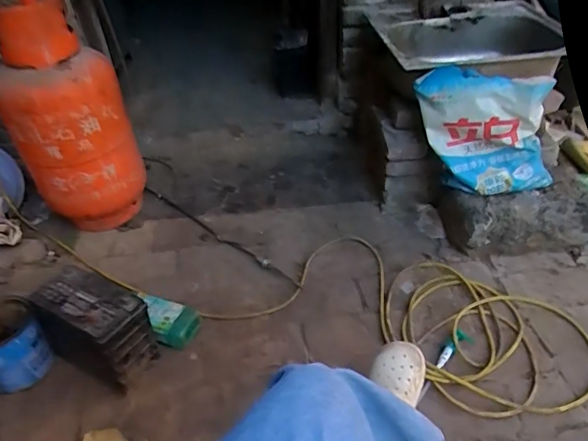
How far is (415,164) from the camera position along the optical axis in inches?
52.68

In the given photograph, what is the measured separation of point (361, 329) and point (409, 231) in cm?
39.7

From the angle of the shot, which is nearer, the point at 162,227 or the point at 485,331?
the point at 485,331

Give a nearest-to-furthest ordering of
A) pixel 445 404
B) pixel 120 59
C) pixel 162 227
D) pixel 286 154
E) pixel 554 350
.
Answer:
pixel 445 404 → pixel 554 350 → pixel 162 227 → pixel 286 154 → pixel 120 59

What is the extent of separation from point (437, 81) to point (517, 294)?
1.882 ft

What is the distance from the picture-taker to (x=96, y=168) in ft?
4.287

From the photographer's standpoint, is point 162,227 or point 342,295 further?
point 162,227

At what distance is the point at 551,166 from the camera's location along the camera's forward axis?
131.3 centimetres

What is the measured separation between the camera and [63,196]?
4.301 ft

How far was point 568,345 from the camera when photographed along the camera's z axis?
3.495 ft

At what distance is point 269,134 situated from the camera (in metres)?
1.770

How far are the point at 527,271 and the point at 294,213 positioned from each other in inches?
26.78

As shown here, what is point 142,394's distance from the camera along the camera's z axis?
103.5 cm

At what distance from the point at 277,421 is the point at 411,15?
1278mm

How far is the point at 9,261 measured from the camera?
1.364 m

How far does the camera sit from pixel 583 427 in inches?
36.05

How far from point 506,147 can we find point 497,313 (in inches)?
16.18

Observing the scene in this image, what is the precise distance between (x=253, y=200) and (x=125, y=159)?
43.7 cm

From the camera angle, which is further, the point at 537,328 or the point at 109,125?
the point at 109,125

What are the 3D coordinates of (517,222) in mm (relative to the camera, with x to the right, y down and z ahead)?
(572, 5, 1183)

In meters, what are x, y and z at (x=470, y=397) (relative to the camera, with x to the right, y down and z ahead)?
(0.370, 0.371, 0.969)

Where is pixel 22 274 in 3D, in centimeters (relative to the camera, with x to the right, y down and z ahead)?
(-78.4, 15.5, 133.6)

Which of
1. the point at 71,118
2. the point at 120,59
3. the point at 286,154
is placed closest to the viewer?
the point at 71,118
